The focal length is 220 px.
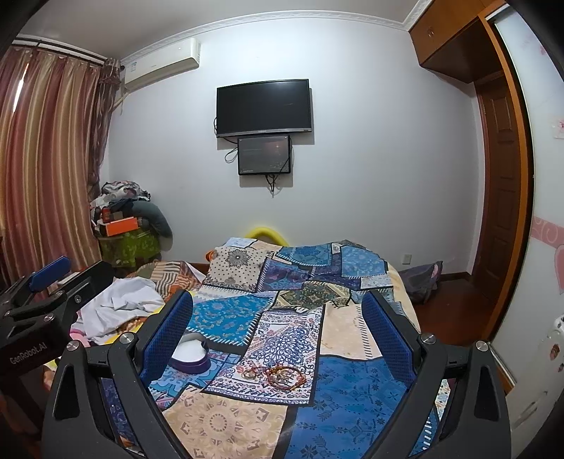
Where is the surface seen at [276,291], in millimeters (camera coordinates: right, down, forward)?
(7, 194, 714)

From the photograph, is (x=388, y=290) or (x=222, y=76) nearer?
(x=388, y=290)

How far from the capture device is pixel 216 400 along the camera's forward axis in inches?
9.74

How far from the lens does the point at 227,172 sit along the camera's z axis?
167.4cm

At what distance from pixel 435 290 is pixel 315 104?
1928 mm

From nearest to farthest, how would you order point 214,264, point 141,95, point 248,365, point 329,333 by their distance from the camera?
point 248,365
point 329,333
point 214,264
point 141,95

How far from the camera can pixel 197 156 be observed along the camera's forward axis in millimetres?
1666

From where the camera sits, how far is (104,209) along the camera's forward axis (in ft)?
4.66

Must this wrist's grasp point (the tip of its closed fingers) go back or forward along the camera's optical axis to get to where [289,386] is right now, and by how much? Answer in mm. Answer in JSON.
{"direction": "forward", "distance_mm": 155}

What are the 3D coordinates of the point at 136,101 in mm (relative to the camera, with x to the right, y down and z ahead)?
(-1411, -1352, 1589)

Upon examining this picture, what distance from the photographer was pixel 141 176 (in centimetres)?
176.8

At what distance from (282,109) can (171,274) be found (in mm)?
1360

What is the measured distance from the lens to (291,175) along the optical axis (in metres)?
1.62

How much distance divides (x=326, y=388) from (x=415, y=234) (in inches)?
69.66

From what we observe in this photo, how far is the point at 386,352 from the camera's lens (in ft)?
0.25

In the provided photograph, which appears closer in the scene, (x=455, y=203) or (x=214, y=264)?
(x=214, y=264)

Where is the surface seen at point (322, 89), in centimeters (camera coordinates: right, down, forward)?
(36.9, -112.2, 141.1)

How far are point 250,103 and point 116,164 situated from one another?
5.045 ft

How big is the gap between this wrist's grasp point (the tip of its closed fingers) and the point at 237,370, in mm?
295

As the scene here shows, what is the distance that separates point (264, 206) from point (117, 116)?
1938 millimetres

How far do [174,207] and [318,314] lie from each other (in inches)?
67.30

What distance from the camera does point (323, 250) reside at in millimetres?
1049

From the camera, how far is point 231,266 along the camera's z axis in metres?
0.86

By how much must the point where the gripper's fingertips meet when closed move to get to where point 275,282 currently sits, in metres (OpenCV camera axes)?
(0.000, 0.160, 0.729)

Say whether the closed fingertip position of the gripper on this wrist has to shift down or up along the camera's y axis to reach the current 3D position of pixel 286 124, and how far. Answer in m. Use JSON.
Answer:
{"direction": "up", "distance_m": 0.831}

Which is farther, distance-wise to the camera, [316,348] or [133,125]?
[133,125]

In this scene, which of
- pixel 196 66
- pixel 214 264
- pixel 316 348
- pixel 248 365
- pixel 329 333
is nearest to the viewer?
pixel 248 365
